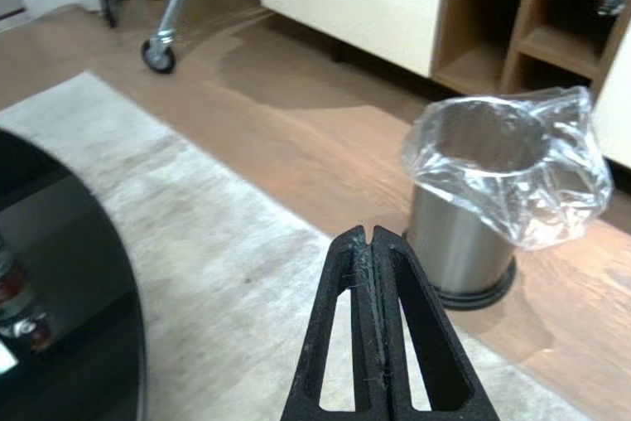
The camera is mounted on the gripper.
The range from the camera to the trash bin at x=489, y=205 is 77 cm.
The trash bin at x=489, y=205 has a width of 31 cm.
